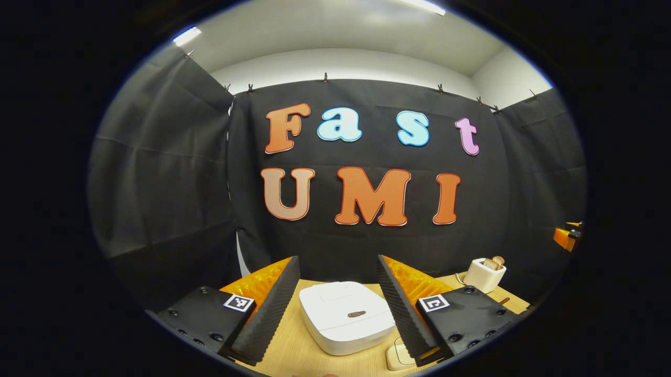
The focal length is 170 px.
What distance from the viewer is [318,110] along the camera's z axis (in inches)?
32.77

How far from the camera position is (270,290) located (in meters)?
0.083

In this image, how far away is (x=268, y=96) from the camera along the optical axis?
2.845 ft

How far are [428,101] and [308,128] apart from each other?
750 millimetres

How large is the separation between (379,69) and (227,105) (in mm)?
1086

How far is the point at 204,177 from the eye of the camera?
0.657m

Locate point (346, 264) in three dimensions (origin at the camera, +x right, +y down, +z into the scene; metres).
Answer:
(0.053, 0.443, 0.791)

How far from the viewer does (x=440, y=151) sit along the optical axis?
29.78 inches

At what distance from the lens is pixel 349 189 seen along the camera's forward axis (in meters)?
0.794

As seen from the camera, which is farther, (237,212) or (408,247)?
(237,212)

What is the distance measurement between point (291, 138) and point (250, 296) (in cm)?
88.6

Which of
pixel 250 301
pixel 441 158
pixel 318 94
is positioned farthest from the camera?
pixel 318 94

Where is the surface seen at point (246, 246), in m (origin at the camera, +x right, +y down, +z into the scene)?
(-0.563, 0.405, 0.884)

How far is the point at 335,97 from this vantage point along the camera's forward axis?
2.714 feet

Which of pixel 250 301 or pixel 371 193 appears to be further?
pixel 371 193

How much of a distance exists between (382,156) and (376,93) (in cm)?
45.7

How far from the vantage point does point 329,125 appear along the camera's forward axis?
82.4 cm

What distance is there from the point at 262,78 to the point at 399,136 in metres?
1.064

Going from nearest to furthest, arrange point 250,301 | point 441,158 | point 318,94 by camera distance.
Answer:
point 250,301
point 441,158
point 318,94

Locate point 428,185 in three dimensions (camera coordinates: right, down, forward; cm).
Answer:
(46.5, -2.5, 76.0)

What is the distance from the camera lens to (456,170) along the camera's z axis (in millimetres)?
741

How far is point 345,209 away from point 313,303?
529 millimetres
